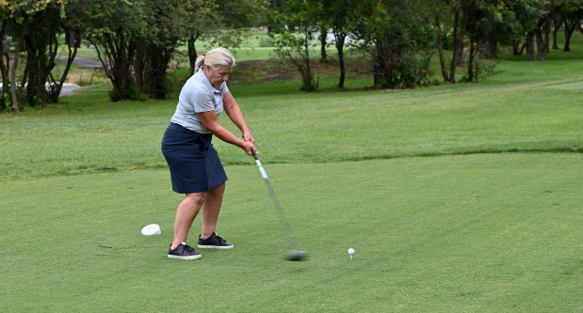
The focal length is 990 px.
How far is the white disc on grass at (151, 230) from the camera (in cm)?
893.0
